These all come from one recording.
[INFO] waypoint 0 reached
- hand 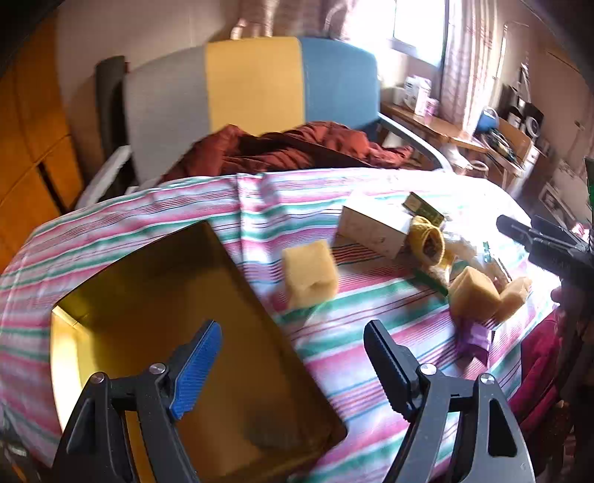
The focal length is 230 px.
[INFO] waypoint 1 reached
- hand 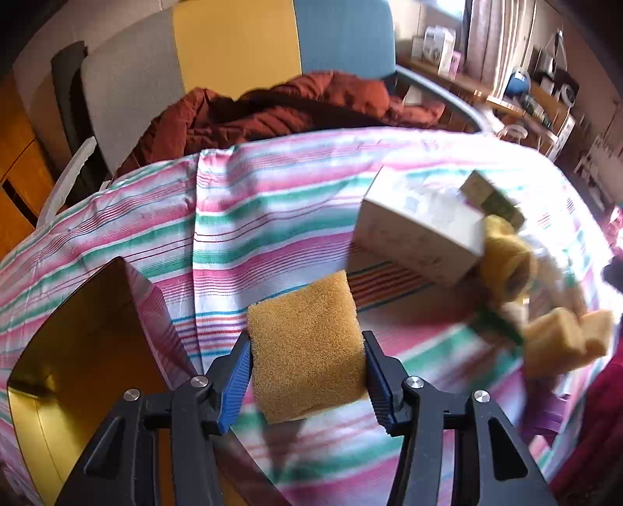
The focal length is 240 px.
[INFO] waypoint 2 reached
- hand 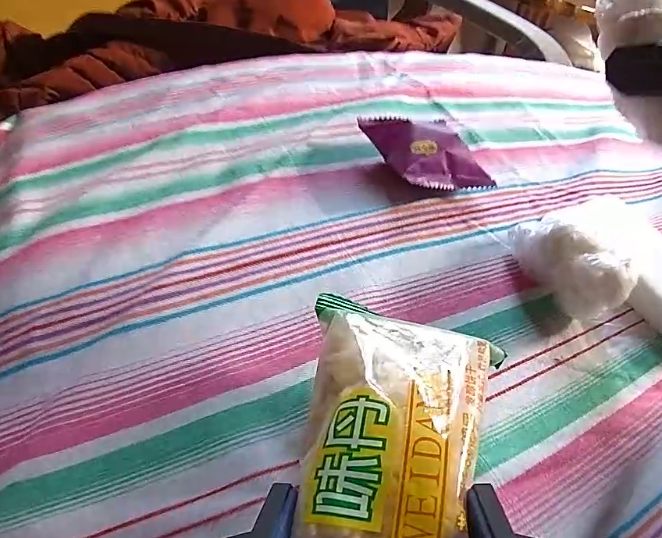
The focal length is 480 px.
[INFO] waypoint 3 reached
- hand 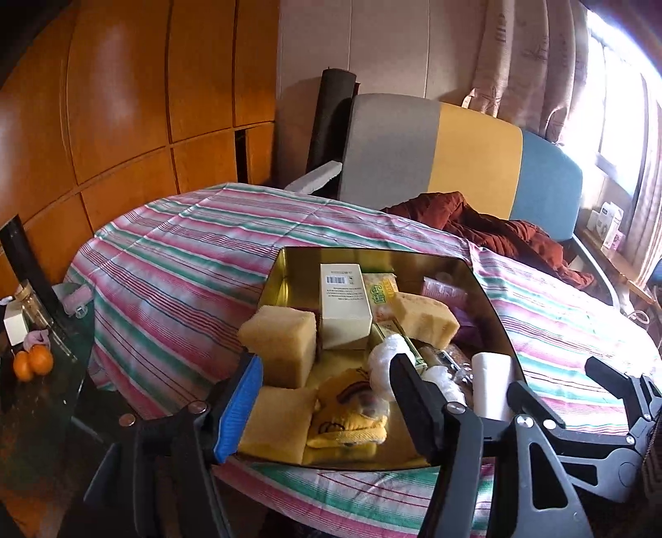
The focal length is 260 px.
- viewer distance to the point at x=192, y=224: 0.520 meters
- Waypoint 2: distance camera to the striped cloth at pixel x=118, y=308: 0.178 meters
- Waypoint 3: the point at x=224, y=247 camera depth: 0.446 meters
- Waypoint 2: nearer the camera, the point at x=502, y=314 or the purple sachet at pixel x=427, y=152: the point at x=502, y=314
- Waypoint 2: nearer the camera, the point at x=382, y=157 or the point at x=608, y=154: the point at x=382, y=157
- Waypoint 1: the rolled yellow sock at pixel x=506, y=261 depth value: 0.123 meters
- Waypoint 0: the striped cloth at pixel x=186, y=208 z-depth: 0.366 meters
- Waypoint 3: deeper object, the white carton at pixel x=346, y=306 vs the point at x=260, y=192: the point at x=260, y=192
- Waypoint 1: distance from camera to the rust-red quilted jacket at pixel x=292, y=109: 0.348 meters
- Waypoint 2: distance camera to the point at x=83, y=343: 0.166 meters
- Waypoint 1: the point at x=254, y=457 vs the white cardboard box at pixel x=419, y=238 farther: the white cardboard box at pixel x=419, y=238
